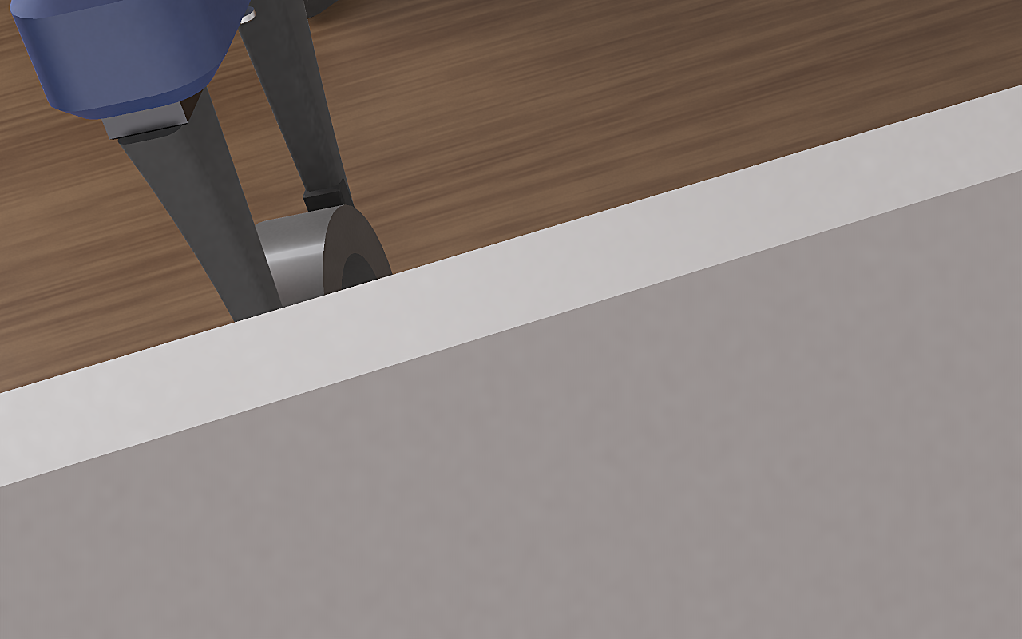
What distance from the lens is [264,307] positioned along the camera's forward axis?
691 millimetres

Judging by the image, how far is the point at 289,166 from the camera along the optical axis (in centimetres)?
107.5

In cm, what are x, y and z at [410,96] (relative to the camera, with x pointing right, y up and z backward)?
(-3.3, 7.3, -109.8)

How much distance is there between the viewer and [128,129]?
0.657 metres

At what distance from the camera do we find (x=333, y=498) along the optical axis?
582mm

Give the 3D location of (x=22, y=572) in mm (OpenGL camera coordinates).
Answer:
(-82, -42, -562)

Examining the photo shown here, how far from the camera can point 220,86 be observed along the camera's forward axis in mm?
1102

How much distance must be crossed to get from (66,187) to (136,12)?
438 mm

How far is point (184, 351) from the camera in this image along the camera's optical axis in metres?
0.568

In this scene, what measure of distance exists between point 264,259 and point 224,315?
33.7 centimetres

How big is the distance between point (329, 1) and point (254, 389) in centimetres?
57.7

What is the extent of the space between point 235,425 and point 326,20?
0.578 m

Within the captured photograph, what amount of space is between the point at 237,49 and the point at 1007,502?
1.643 ft

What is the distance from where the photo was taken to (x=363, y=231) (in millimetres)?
745

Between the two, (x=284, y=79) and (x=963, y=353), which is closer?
(x=963, y=353)

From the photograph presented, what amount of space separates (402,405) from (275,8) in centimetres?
18.0

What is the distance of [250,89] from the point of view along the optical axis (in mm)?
1101

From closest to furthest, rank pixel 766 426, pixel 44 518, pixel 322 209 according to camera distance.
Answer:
pixel 44 518 → pixel 766 426 → pixel 322 209

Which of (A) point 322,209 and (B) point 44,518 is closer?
(B) point 44,518

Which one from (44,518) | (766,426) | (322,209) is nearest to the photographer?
(44,518)

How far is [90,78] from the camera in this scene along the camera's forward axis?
64.5 centimetres

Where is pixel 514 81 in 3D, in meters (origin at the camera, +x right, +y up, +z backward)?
(0.001, 0.078, -1.104)

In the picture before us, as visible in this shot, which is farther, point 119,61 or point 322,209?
point 322,209
